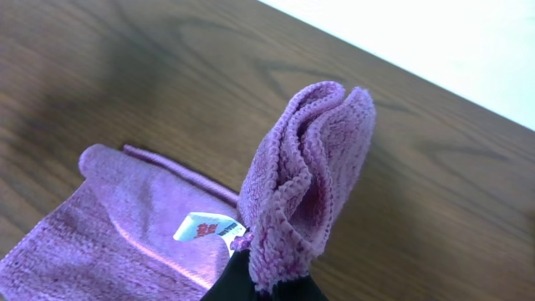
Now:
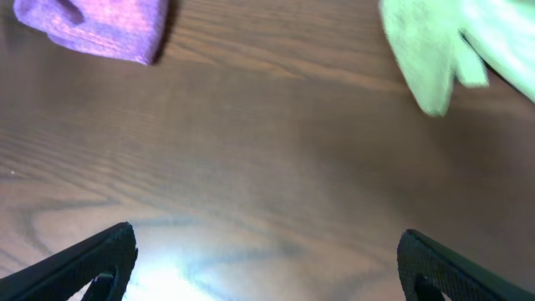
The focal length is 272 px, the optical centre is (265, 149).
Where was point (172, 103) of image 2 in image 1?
out of view
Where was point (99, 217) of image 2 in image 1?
out of view
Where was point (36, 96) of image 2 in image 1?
out of view
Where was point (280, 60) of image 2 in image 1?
out of view
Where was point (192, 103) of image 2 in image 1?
out of view
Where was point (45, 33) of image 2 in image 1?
out of view
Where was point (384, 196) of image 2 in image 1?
out of view
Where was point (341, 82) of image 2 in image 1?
out of view
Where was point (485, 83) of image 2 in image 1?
out of view
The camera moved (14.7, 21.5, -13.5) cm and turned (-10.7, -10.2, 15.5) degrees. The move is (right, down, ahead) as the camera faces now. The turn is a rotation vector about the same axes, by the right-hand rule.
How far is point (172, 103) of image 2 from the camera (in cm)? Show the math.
Match in image 1: out of view, so can't triangulate
Depth ≈ 31.2 cm
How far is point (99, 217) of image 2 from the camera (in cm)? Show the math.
Match in image 1: out of view, so can't triangulate
Depth ≈ 28.0 cm
